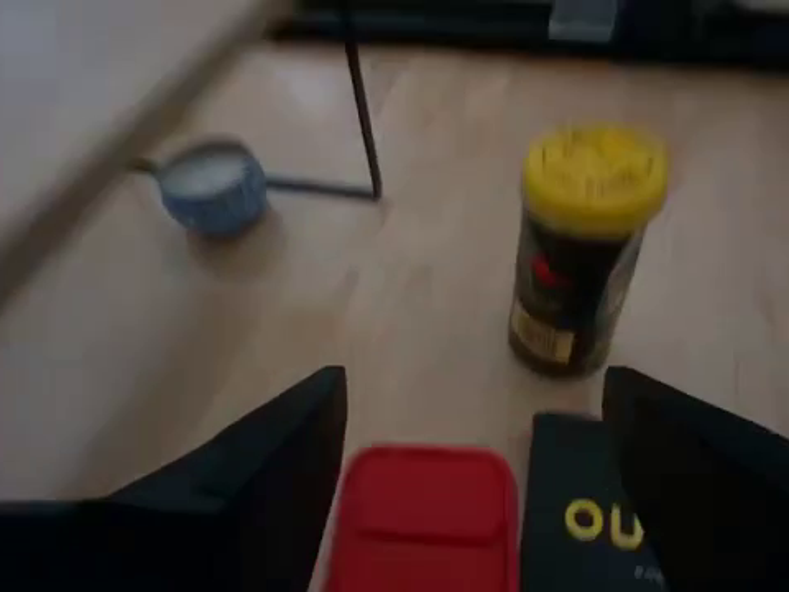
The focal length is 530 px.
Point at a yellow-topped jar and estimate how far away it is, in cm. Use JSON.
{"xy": [585, 244], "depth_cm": 18.0}
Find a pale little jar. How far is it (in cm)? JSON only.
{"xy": [212, 183], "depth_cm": 30.5}
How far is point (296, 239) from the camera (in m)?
0.325
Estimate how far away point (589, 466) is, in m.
0.208
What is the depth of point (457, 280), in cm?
29.5
